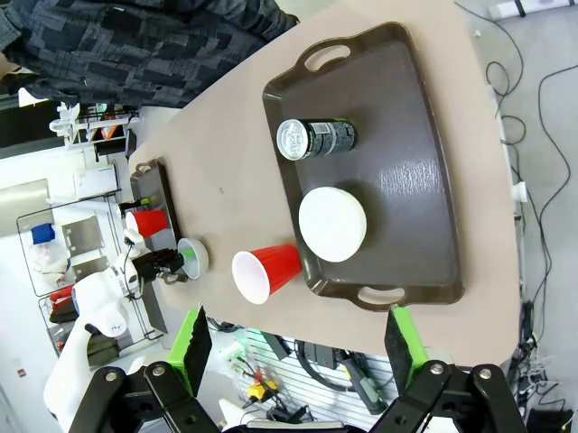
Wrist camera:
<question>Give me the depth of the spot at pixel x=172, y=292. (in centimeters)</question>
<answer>Depth: 113.0 centimeters.</answer>
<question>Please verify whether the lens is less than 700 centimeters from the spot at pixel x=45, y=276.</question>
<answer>Yes.</answer>
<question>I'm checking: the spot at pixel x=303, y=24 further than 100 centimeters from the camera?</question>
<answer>No.</answer>
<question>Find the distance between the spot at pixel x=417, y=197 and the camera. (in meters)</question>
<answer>Looks like 0.430 meters.</answer>
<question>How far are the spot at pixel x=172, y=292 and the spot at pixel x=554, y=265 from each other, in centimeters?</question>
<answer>About 149.1 centimeters apart.</answer>
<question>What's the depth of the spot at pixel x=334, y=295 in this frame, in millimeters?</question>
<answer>The depth is 552 millimeters.</answer>
